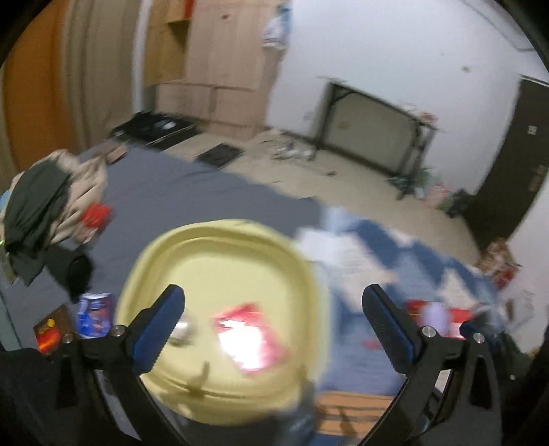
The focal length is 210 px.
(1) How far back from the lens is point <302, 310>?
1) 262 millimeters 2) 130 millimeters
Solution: 1
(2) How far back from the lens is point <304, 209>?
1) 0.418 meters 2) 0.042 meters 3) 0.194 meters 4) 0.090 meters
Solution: 1
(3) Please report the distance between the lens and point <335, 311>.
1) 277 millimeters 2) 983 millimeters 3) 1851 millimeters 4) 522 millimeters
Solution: 1
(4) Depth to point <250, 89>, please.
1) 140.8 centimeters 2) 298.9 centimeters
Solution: 1
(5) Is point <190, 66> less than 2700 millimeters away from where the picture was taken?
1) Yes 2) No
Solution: 1
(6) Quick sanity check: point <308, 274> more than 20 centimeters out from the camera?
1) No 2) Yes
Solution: 2
